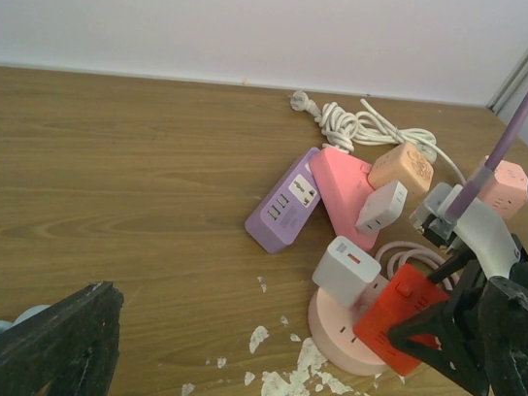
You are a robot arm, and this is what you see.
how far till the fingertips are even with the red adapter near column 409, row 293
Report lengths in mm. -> Roughly 175 mm ahead of the tips.
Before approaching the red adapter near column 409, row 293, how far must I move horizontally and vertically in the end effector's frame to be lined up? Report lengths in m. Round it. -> The gripper should go 0.10 m to the right and 0.17 m down.
